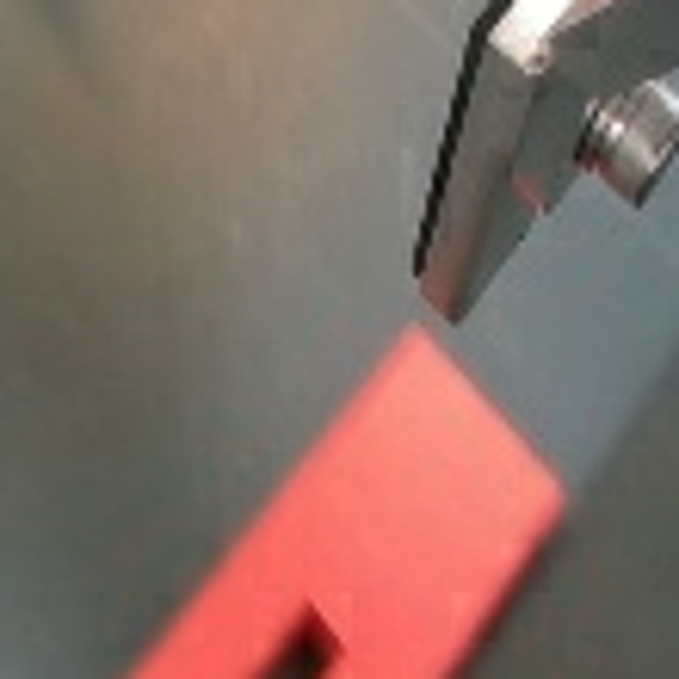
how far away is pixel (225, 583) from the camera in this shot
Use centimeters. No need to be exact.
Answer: 19cm
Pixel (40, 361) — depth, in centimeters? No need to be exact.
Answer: 22cm
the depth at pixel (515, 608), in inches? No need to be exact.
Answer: 8in
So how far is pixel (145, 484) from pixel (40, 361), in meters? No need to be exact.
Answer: 0.03m
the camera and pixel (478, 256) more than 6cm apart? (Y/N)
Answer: Y
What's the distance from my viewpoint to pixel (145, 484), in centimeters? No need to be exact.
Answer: 21cm
